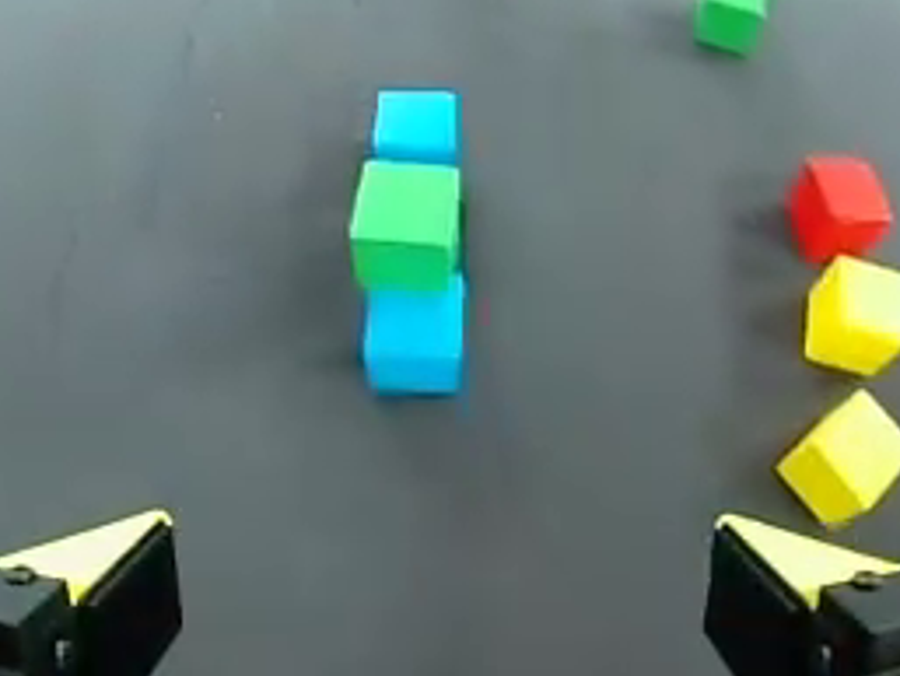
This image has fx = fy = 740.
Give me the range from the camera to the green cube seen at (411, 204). 218 mm
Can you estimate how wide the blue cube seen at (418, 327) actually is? 30 mm
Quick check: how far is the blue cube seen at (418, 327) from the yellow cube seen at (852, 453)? 147 mm
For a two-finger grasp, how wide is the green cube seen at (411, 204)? 32 mm
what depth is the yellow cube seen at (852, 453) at 204 mm
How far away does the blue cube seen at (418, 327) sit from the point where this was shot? 228 mm
